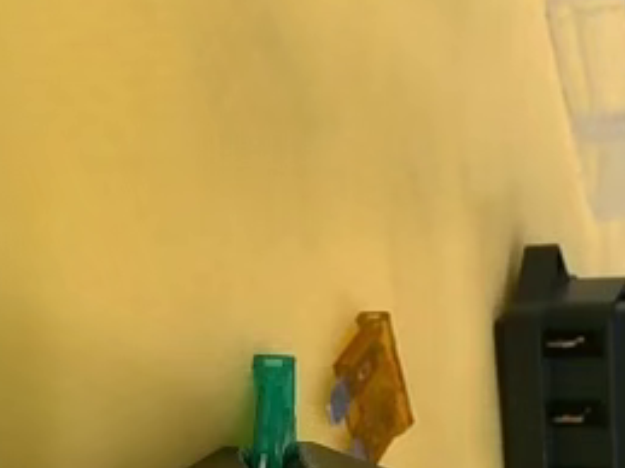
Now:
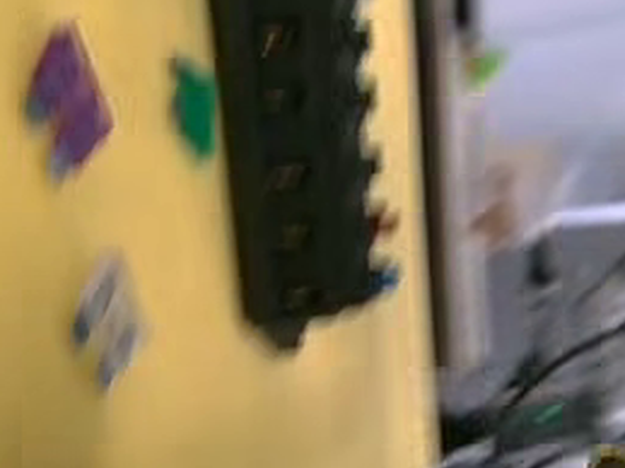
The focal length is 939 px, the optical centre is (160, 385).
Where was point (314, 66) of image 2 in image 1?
[620, 449]
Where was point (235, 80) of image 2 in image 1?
[523, 455]
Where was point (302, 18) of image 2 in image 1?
[607, 393]
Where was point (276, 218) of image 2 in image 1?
out of view
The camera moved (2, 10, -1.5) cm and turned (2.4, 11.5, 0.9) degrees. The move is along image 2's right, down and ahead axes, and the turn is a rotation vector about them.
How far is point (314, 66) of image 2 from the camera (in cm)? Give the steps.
Match in image 1: (620, 449)
Lens distortion: too large to triangulate
Estimated depth ≈ 23.2 cm
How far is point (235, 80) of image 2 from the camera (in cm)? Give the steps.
Match in image 1: (523, 455)
Lens distortion: small
Without the rotation = (523, 455) rotated by (-2.4, -11.5, -0.9) degrees = (322, 486)
Disparity in y = 486 - 80 = 406 px
Pixels from centre = 486 - 385 = 101 px
Depth = (focal length · move down - pixels from centre · move ahead) / disparity = (939 · 10 - 101 · (-1.5)) / 406 = (9390 - (-151.5)) / 406 = 9541.5 / 406 = 23.5 cm
